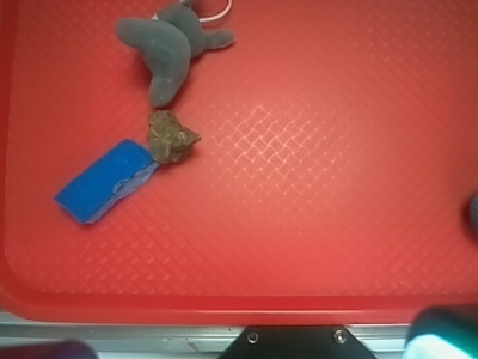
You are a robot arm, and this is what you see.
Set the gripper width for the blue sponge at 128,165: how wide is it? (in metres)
About 0.029 m.
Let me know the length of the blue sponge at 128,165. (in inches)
About 2.6 in.
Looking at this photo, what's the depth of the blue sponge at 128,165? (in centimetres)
About 25.8 cm.
